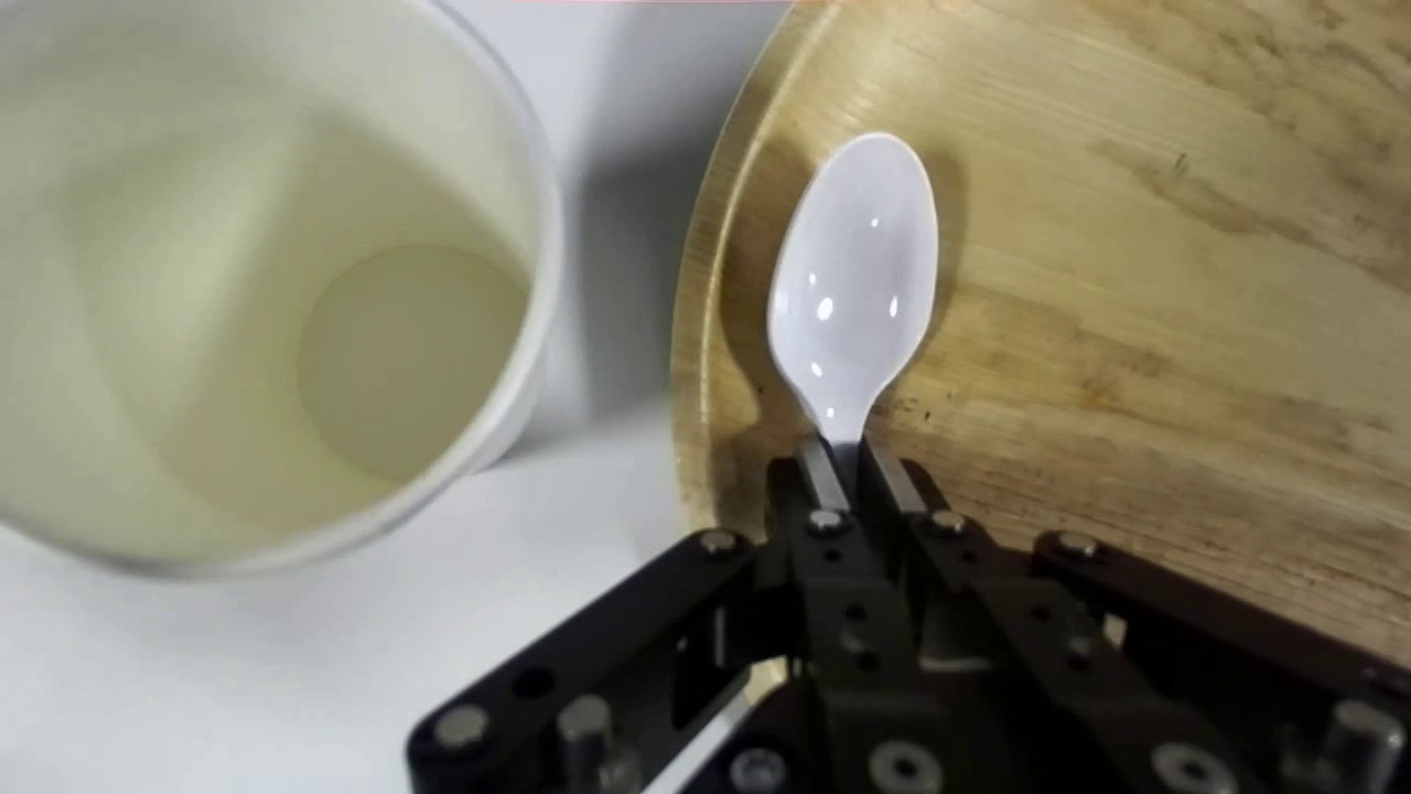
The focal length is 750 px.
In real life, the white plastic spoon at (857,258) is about 0.060 meters long.
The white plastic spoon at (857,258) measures 0.036 meters across.
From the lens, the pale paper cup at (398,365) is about 0.168 meters away.
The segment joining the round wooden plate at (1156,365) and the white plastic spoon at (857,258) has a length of 0.074 meters.
